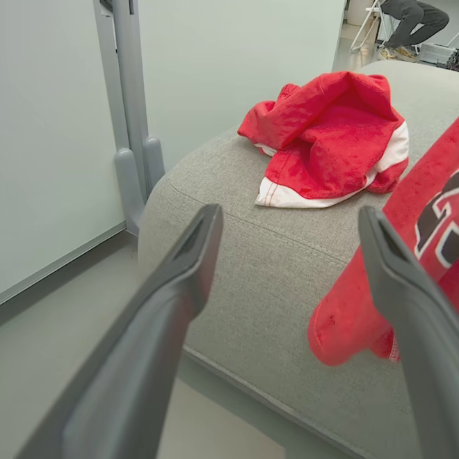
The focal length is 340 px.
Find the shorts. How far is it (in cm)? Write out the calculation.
Location: (332, 139)
Opposite edges: (310, 81), (339, 201)
Span in pixels = sqrt((339 - 310)**2 + (201 - 81)**2) = 123 px
True span ~ 12.3 cm
Depth = focal length * true span / span in pixels = 340 * 12.3 / 123 = 34.0 cm
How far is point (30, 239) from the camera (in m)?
0.537
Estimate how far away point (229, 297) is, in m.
0.357
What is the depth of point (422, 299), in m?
0.074
